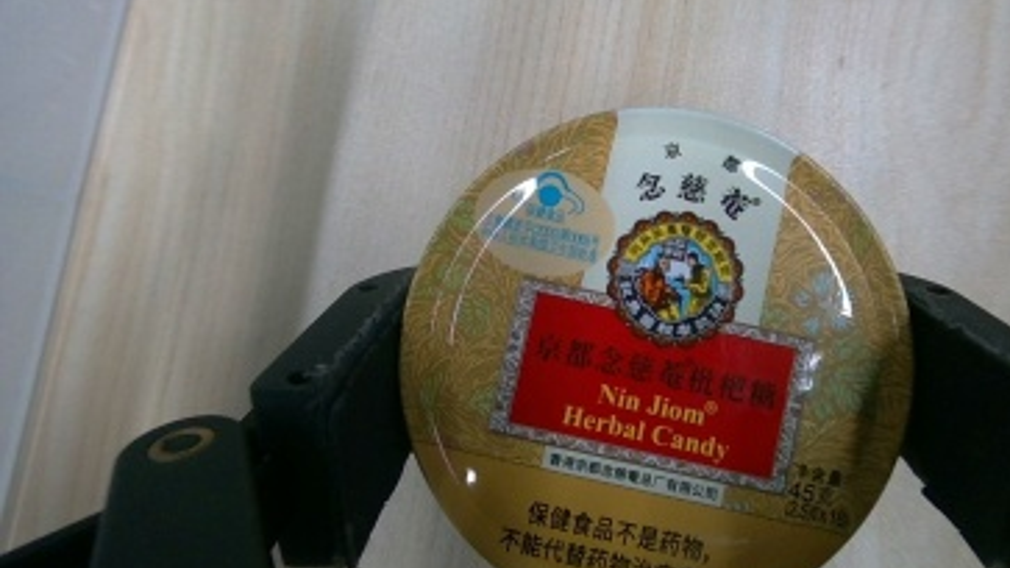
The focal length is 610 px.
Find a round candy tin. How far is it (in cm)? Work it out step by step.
Pixel: (658, 335)
Edges: (402, 353), (908, 353)
Size in the image = 908 - 402 = 506 px
True size ~ 6.7 cm
Depth = focal length * true size / size in the image = 610 * 6.7 / 506 = 8.1 cm
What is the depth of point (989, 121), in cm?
11.8
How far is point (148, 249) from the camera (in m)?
0.114
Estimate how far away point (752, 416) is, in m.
0.078
